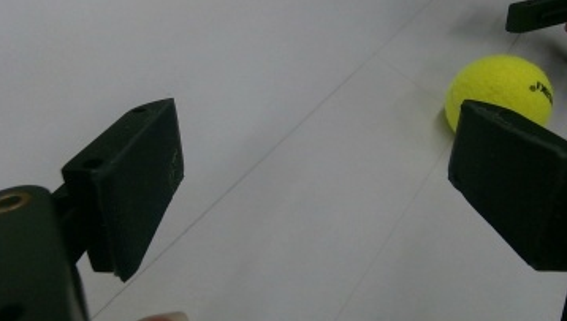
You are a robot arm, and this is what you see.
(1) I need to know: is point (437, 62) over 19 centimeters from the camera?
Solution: yes
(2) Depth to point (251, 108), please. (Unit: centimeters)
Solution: 24.1 centimeters or so.
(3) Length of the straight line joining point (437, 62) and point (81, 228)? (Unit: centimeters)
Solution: Around 31.3 centimeters, point to point.
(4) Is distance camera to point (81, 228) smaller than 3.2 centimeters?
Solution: no
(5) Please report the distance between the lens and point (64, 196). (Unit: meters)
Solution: Its depth is about 0.068 meters.
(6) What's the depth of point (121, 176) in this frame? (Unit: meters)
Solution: Looks like 0.069 meters.
